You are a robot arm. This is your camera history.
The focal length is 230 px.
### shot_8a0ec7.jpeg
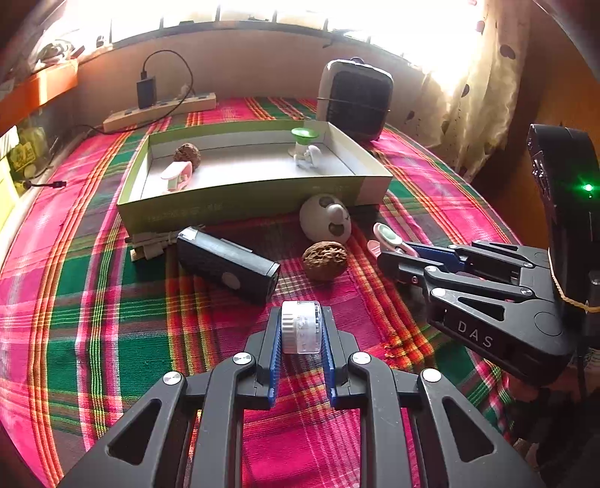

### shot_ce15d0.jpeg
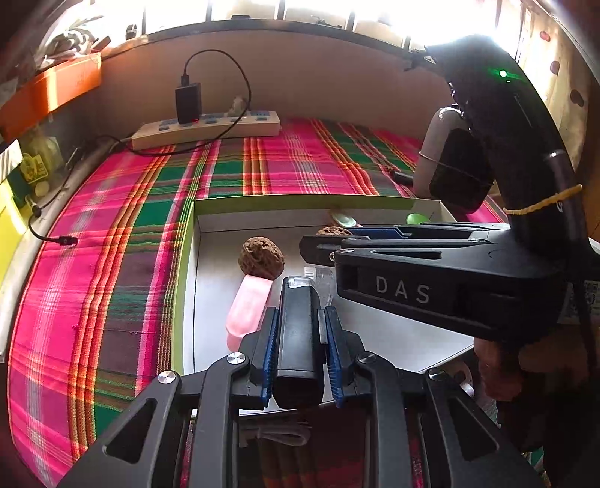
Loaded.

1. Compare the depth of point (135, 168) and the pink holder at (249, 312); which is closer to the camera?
pink holder at (249, 312)
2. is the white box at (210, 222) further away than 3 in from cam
Yes.
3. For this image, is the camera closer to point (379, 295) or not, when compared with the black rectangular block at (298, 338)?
Yes.
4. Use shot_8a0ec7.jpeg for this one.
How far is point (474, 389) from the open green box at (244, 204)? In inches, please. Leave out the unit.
9.0
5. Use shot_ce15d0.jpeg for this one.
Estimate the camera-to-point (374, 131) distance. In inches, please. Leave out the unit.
17.6
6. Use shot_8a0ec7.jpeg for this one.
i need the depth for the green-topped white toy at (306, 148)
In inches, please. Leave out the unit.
10.3
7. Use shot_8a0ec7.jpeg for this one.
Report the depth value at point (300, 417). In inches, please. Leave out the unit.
3.9
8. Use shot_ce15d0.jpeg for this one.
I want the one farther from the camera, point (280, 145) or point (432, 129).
point (280, 145)
